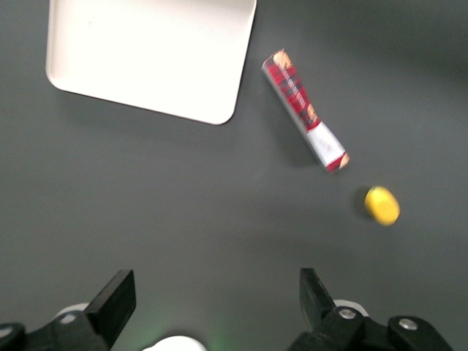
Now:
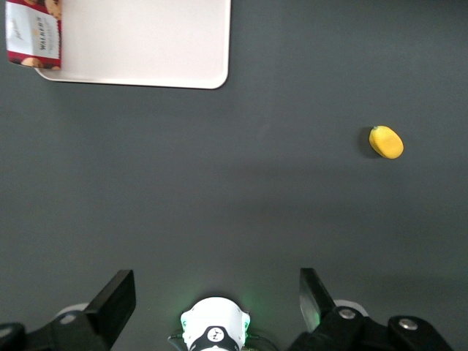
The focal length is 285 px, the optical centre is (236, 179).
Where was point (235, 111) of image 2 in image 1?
[234, 149]
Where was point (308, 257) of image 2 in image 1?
[286, 311]
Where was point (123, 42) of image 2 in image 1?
[137, 65]
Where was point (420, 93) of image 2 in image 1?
[421, 163]
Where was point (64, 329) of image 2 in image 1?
on the gripper
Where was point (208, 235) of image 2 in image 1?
[186, 269]
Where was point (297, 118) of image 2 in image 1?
[295, 167]
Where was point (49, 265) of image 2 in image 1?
[16, 272]
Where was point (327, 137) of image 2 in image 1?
[322, 190]
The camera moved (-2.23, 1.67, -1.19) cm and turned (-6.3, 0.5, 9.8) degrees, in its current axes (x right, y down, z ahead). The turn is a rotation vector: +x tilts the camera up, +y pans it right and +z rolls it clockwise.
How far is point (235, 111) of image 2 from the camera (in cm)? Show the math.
Match in image 1: (234, 149)
Lens distortion: small
With the camera's turn undone = (234, 149) rotated by (6.3, -0.5, -9.8) degrees = (224, 118)
Shift in x = 224 − 235 = -11 px
Pixels from centre = 224 − 236 = -12 px
Depth = (focal length × move right − pixels from centre × move ahead) ÷ shift = (285 × (-2.23) − (-12) × (-1.19)) ÷ (-11) = (-635.55 − 14.28) ÷ (-11) = -649.83 ÷ (-11) = 59.1 cm
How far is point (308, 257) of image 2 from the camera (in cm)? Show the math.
Match in image 1: (286, 311)
Lens distortion: small
With the camera's turn undone = (286, 311) rotated by (6.3, -0.5, -9.8) degrees = (300, 265)
Shift in x = 300 − 308 = -8 px, too small to triangulate
Depth ≈ 69.3 cm
